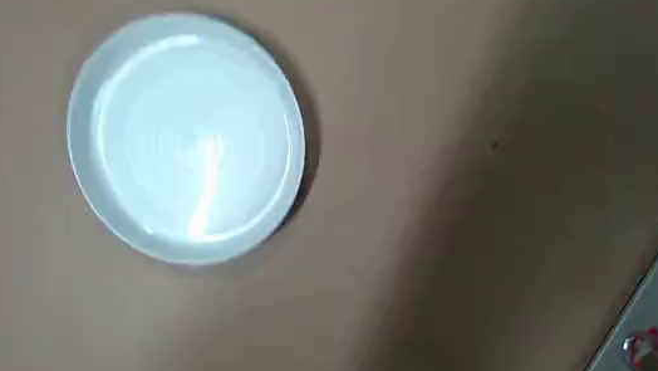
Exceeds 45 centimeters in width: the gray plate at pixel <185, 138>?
nope
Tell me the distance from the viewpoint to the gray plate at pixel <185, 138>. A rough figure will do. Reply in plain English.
38 centimeters or so.
